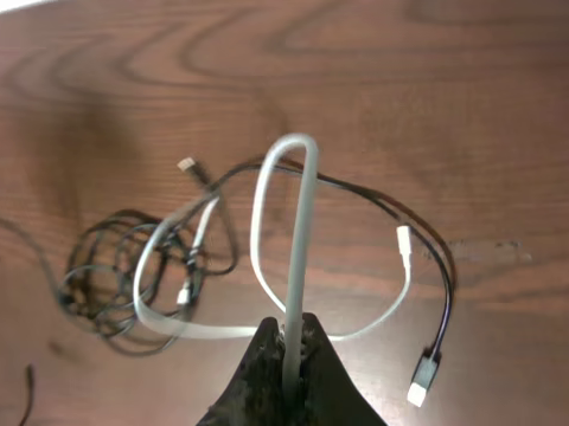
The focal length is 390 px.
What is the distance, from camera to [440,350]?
12.69 inches

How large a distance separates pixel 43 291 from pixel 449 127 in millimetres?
503

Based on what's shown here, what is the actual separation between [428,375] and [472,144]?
0.197m

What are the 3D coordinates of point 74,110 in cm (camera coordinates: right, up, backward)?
(-26.3, 12.8, -47.6)

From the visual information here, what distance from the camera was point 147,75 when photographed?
1.440 ft

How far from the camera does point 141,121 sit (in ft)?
1.440

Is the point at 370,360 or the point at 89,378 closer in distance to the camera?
the point at 370,360

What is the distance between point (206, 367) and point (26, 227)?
1.013ft

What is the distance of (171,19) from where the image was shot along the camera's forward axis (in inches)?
16.97

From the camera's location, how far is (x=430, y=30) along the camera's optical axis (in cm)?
33.5

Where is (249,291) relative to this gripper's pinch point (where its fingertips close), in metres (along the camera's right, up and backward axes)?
(-0.034, -0.044, -0.289)

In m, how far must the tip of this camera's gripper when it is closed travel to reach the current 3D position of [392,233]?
0.263

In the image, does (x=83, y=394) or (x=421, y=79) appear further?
(x=83, y=394)

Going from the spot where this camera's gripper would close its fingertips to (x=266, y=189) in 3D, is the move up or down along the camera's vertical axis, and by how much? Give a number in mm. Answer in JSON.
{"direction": "up", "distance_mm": 57}

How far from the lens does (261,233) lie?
0.383 m

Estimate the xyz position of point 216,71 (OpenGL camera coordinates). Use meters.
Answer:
(-0.072, 0.151, -0.407)

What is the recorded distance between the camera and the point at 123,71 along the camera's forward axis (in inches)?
17.75

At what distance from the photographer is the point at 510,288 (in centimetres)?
30.7

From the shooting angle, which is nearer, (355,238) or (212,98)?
(355,238)

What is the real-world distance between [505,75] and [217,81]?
270 millimetres

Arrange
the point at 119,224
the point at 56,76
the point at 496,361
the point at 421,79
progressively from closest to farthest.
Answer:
the point at 496,361 < the point at 421,79 < the point at 119,224 < the point at 56,76

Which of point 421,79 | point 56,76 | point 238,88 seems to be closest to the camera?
point 421,79

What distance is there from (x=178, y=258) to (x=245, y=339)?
112mm

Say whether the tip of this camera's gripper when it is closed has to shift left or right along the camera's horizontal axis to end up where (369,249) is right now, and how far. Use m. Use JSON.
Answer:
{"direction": "right", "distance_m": 0.077}

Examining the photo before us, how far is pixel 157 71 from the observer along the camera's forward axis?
43.4cm

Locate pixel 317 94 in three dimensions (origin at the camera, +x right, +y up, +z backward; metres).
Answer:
(0.031, 0.114, -0.368)

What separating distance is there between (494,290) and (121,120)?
1.391 feet
